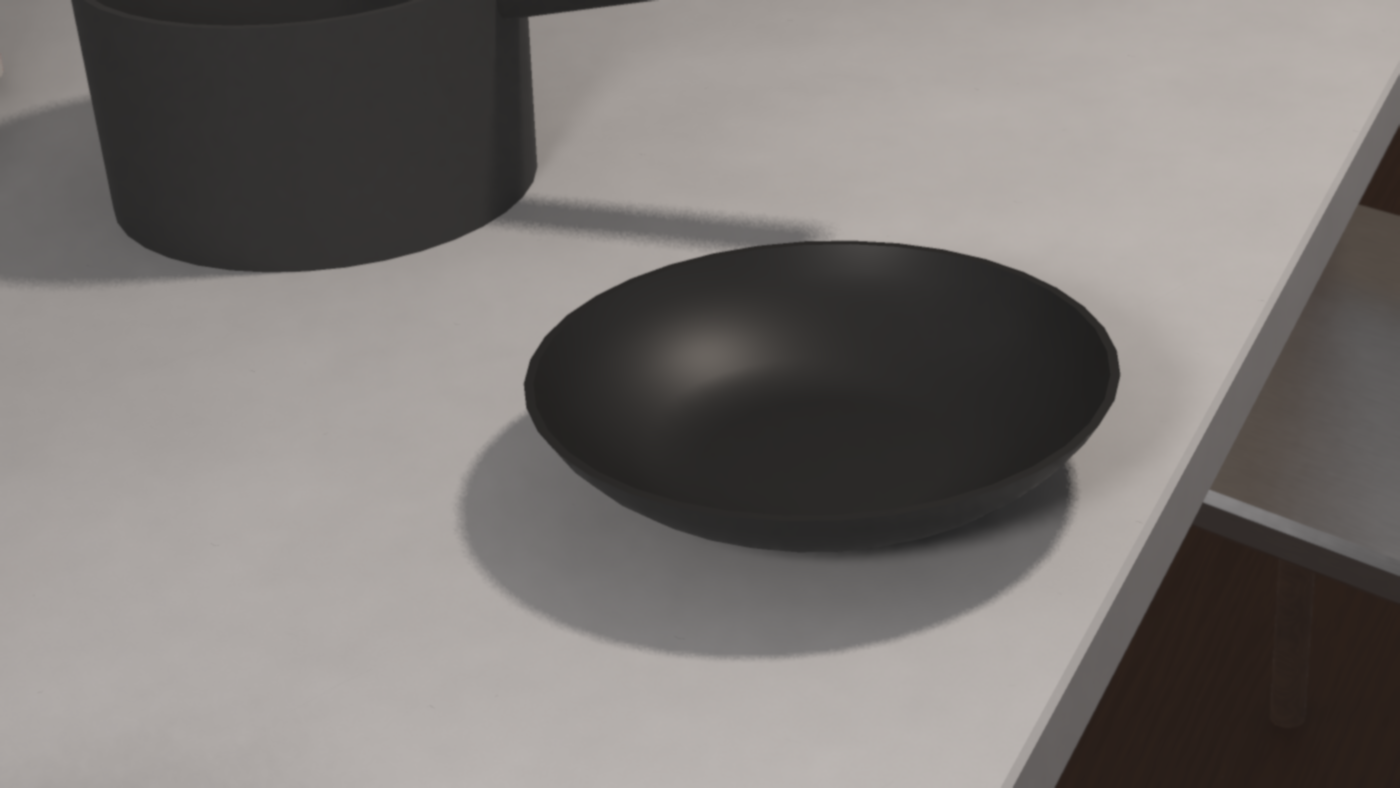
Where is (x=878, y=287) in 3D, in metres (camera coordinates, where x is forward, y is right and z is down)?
(0.880, 0.059, -0.035)

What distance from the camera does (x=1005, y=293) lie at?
85.9 centimetres

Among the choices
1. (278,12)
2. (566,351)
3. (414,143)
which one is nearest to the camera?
(566,351)

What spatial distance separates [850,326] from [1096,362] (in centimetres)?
9.8

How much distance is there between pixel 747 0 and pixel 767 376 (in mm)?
371

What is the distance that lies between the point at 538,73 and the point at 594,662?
448mm

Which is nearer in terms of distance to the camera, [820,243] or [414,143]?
[820,243]

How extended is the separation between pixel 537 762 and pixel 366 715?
0.176 feet

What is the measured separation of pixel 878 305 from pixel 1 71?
0.461m

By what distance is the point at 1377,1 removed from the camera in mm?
1155

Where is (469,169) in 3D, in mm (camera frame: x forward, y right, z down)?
(983, -85, -83)

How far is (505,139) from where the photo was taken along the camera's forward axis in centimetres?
99.8

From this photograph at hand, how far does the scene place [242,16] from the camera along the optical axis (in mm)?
1087

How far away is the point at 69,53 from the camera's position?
3.885 ft

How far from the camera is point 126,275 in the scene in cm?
97.8

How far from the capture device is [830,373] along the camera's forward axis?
2.851 ft

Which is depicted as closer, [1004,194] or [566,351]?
[566,351]

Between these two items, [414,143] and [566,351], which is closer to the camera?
[566,351]

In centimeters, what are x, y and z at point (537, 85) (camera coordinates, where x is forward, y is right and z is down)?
(112.1, -6.8, -12.9)

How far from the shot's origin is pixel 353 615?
2.517 ft

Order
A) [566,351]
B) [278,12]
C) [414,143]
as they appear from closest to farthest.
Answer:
1. [566,351]
2. [414,143]
3. [278,12]

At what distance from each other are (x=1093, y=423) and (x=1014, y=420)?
0.197ft

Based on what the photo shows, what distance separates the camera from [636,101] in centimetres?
109.9
